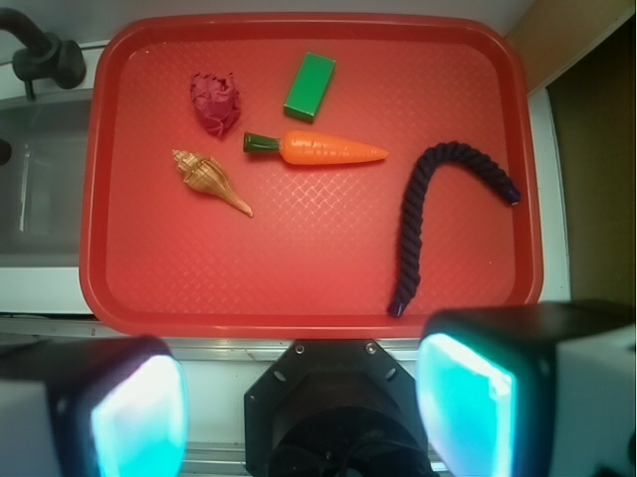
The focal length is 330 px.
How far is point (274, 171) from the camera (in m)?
0.294
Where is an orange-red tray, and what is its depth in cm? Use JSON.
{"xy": [298, 278], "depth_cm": 28.6}
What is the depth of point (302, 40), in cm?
30.9
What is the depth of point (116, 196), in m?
0.292
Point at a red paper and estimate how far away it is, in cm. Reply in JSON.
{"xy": [215, 102], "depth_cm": 25.8}
